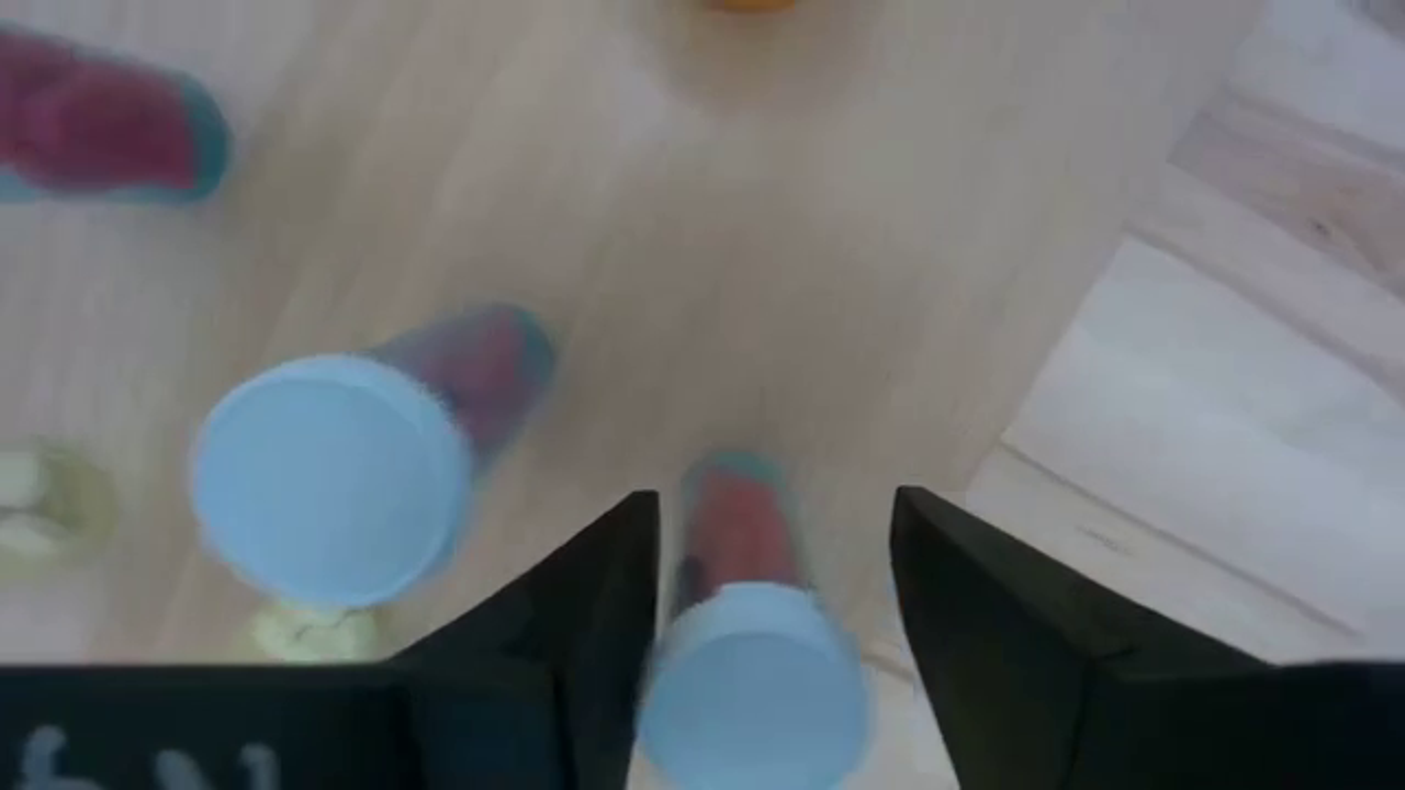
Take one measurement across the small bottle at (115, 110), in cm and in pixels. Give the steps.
Physical size ≈ 2.0 cm
Endpoints: (115, 58), (115, 198)
Apparent size = 198 - 58 = 140 px
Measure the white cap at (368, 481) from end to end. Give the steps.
Physical size ≈ 2.7 cm
Endpoints: (192, 481), (468, 481)
Apparent size = 468 - 192 = 276 px
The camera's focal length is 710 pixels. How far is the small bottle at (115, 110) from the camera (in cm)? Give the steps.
Distance = focal length * physical size / apparent size = 710 * 2.0 / 140 = 10.1 cm
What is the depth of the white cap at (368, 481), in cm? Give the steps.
Distance = focal length * physical size / apparent size = 710 * 2.7 / 276 = 6.9 cm
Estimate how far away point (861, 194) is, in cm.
12.4
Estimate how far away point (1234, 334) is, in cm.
17.8
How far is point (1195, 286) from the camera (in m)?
0.175
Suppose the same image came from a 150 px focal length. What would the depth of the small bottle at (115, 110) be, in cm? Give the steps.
Distance = focal length * physical size / apparent size = 150 * 2.0 / 140 = 2.1 cm
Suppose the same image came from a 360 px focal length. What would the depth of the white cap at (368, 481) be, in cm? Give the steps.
Distance = focal length * physical size / apparent size = 360 * 2.7 / 276 = 3.5 cm
